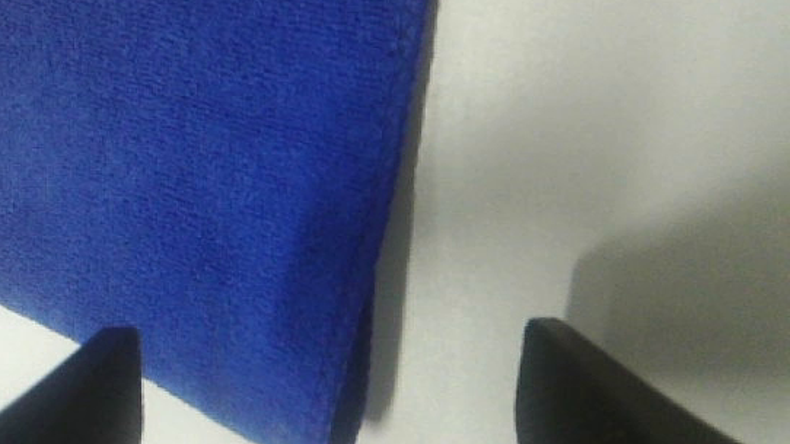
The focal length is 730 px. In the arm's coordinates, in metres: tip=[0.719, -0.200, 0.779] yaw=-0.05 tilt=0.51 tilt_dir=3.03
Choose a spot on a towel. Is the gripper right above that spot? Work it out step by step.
Towel: at (137, 73)
Where the gripper would land: (400, 295)
Gap right in the picture: about -0.064 m
Gap up in the picture: about 0.039 m
Picture right, in the arm's axes = (cos(yaw), sin(yaw)) = (cos(-0.05), sin(-0.05)) = (0.999, -0.050)
Picture up, in the arm's axes = (-sin(yaw), cos(yaw)) = (0.050, 0.999)
Move = gap right * picture right + gap up * picture up = -0.064 * (0.999, -0.050) + 0.039 * (0.050, 0.999) = (-0.062, 0.042) m
Goal = tip + move = (0.719, -0.200) + (-0.062, 0.042) = (0.657, -0.158) m
Distance to move = sqrt((-0.062)^2 + 0.042^2) = 0.075 m
Lined up (within 0.02 m)? 0.075 >= 0.02, so no
